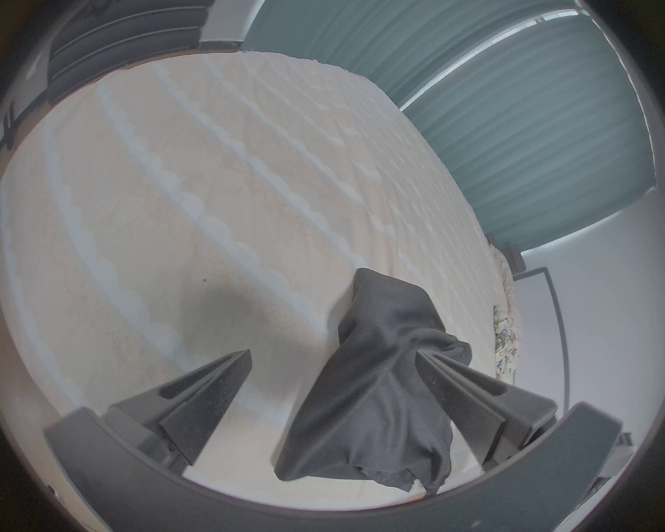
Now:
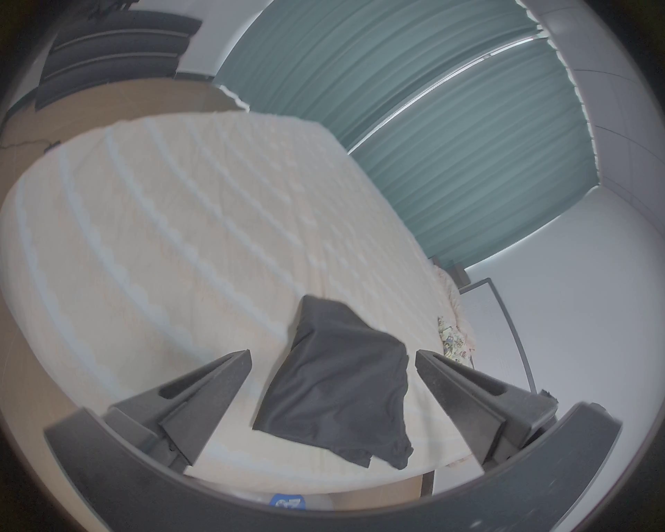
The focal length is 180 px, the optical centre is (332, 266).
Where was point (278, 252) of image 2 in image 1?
[330, 208]
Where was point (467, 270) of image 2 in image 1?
[523, 255]
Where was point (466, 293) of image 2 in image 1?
[520, 280]
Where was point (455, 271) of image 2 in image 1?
[511, 254]
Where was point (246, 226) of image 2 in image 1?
[282, 170]
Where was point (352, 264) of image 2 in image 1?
[419, 233]
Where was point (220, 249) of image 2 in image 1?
[240, 200]
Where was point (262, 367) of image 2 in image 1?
[299, 387]
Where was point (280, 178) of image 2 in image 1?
[328, 119]
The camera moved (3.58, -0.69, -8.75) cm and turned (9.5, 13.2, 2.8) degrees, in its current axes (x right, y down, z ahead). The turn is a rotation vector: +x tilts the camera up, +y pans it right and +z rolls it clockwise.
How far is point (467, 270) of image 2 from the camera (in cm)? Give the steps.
Match in image 1: (523, 255)
Lens distortion: too large to triangulate
Depth ≈ 180.5 cm
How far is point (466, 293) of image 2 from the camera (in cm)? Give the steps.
Match in image 1: (520, 280)
Lens distortion: too large to triangulate
Depth ≈ 160.3 cm
